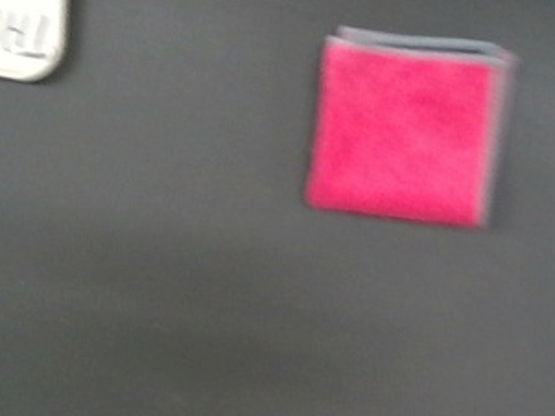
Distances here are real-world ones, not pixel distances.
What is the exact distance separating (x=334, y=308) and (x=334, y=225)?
0.205 ft

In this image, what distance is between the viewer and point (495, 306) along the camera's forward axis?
19.79 inches

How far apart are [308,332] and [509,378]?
6.03 inches

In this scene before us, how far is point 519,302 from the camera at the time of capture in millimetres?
498

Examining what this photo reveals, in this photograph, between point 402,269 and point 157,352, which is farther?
point 157,352

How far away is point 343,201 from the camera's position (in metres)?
0.50

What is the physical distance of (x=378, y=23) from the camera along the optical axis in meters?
0.50

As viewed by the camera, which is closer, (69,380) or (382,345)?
(382,345)

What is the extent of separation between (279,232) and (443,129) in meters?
0.14

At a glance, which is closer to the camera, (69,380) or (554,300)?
(554,300)

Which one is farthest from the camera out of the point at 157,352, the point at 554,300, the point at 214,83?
the point at 157,352

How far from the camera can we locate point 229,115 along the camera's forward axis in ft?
1.73

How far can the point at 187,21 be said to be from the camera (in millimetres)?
527

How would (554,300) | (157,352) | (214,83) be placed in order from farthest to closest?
1. (157,352)
2. (214,83)
3. (554,300)

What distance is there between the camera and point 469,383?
0.51 meters

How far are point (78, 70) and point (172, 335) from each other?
0.21 meters

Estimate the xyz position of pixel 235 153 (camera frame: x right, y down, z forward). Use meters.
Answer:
(-0.030, -0.038, 0.531)

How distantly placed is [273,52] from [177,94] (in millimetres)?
77

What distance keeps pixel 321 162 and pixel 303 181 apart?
2.7 centimetres

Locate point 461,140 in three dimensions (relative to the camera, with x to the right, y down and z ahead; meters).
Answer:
(0.123, -0.044, 0.479)

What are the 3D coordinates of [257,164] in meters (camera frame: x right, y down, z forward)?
(-0.014, -0.030, 0.528)

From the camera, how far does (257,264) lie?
537 mm

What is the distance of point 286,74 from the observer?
51.6cm
